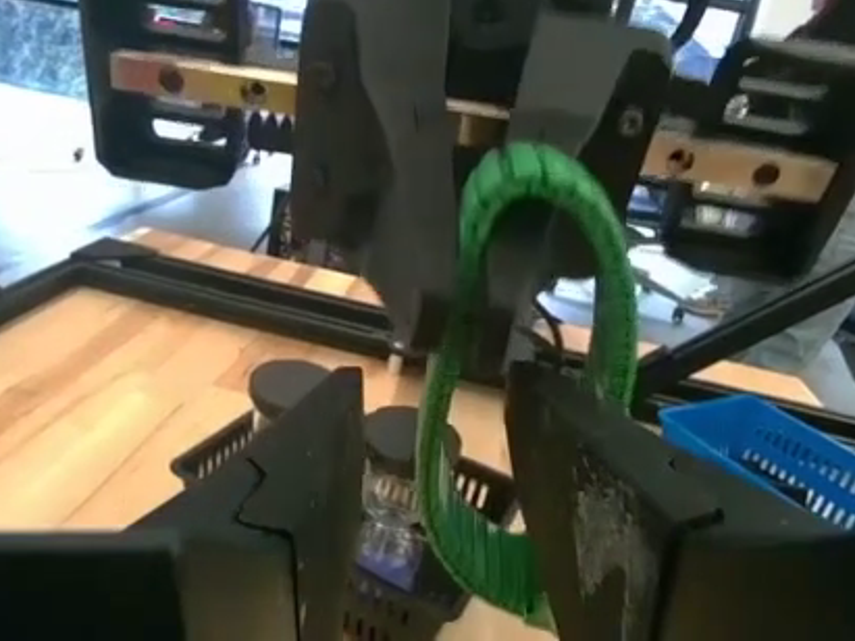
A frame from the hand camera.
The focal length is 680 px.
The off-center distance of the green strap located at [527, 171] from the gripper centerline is 0.5 inches to the right.
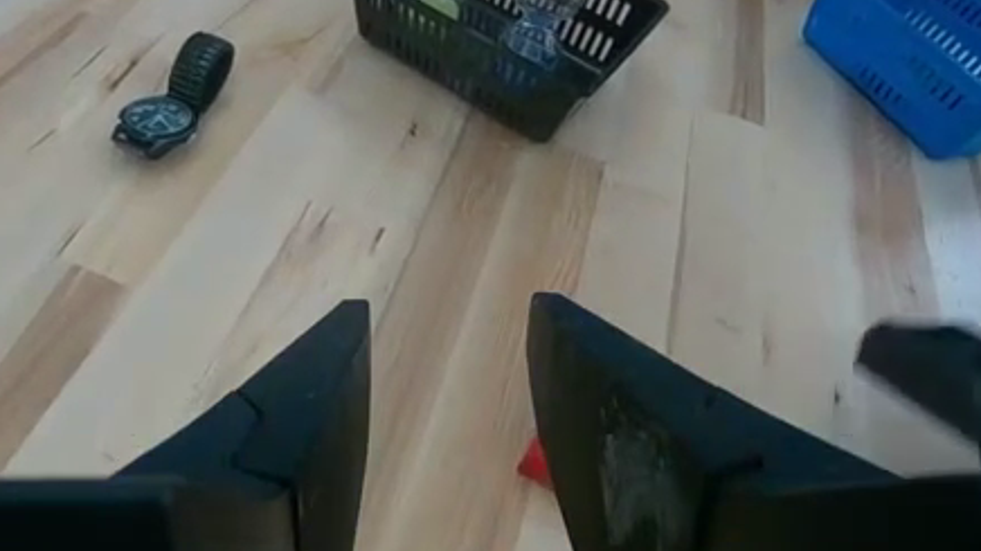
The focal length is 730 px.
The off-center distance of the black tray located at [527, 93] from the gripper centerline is 2.4 inches to the right.
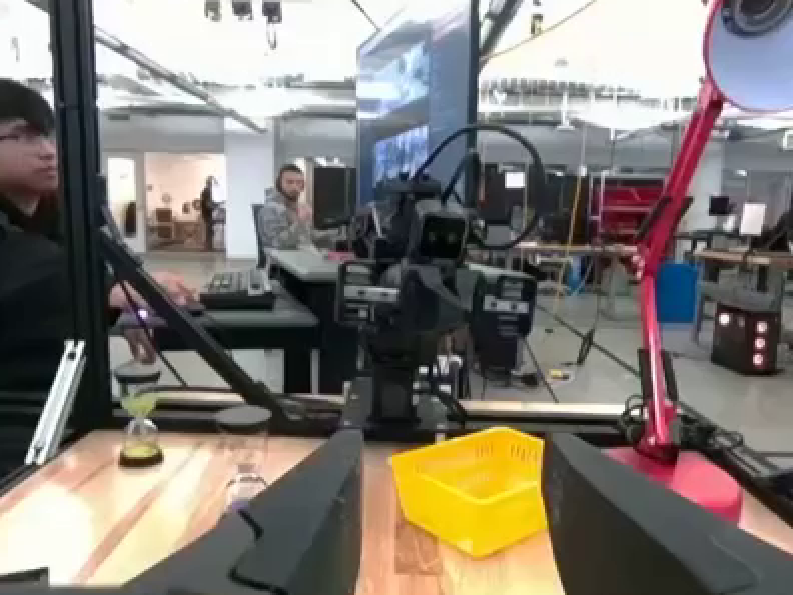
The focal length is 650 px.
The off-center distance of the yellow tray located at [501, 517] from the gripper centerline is 3.0 inches to the right.
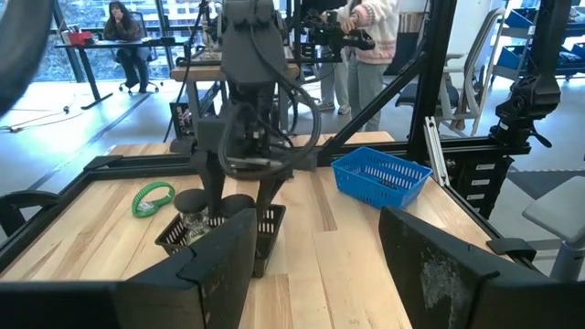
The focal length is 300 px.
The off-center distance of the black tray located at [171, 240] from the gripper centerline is 7.1 inches to the left.
